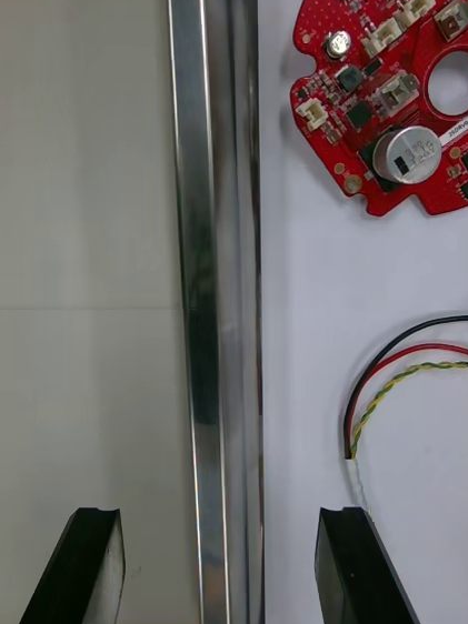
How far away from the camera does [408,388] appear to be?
164 millimetres

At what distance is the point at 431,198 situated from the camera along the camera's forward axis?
146mm

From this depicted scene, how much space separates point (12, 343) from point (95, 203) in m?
0.068

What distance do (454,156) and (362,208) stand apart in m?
0.032

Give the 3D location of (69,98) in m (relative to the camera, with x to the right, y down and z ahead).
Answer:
(-0.059, -0.076, 0.153)

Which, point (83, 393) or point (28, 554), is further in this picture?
point (28, 554)

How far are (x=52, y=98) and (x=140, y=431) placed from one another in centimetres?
13.1

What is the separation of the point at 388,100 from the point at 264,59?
1.66 inches

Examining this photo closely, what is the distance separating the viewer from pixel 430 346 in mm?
159

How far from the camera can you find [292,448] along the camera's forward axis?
0.172 metres

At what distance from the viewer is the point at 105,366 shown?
17.5 centimetres

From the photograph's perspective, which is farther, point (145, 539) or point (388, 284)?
point (145, 539)

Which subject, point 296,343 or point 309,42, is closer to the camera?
point 309,42

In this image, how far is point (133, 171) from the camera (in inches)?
6.18

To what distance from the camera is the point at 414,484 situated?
17.2 cm

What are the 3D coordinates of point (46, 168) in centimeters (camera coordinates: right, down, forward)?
(-7.0, -5.3, 15.9)

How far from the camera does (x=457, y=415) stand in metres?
0.164
